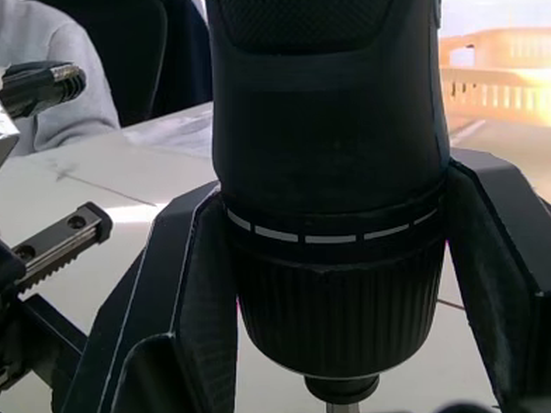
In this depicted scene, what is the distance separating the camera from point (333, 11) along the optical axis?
6.6 cm

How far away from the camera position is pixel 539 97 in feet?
1.375

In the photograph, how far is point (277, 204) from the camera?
0.079 m

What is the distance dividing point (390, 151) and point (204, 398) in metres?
0.039

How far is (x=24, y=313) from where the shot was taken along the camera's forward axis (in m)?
0.141

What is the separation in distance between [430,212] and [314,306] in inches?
0.89

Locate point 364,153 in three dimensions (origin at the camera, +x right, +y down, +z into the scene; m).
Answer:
(0.012, -0.007, 0.074)

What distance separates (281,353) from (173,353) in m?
0.035

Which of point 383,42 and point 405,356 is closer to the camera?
point 383,42

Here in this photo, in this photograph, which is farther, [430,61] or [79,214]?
[79,214]

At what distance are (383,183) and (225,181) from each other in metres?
0.025

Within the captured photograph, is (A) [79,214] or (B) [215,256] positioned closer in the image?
(B) [215,256]

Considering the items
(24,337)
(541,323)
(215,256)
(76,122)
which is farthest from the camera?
(76,122)

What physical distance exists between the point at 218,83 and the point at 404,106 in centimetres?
2.7

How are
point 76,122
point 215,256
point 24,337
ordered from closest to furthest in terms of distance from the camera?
point 215,256
point 24,337
point 76,122

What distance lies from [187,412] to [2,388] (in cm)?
10.3

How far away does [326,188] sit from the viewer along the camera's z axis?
0.249 ft

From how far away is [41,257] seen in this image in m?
0.140

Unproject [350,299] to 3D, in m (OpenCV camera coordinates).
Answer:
(0.011, 0.014, 0.084)

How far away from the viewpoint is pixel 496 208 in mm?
69

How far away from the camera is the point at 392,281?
0.273 feet

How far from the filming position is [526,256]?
63 millimetres

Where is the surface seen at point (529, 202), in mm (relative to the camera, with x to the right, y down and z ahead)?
(33, 0, 71)
